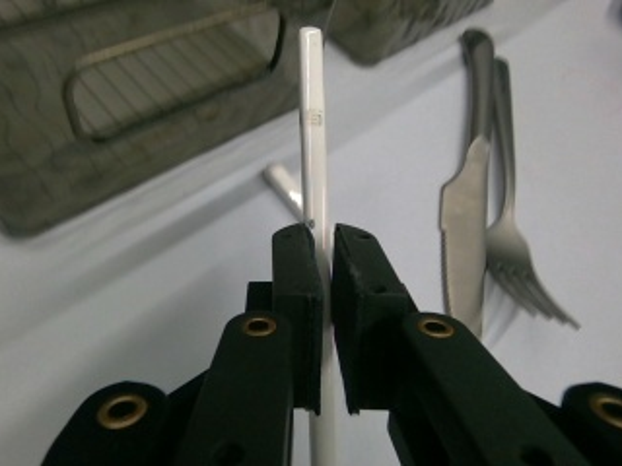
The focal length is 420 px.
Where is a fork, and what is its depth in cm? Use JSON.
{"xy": [508, 249], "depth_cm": 18.9}
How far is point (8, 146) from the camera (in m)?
0.121
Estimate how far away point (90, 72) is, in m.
0.202
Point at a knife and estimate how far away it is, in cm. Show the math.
Position in the image: (465, 189)
Edge pixels: (449, 181), (486, 182)
Size in pixels = sqrt((486 - 449)**2 + (182 - 181)**2) = 37 px
True size ~ 1.9 cm
Distance = focal length * true size / size in pixels = 420 * 1.9 / 37 = 21.6 cm
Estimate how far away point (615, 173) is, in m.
0.232
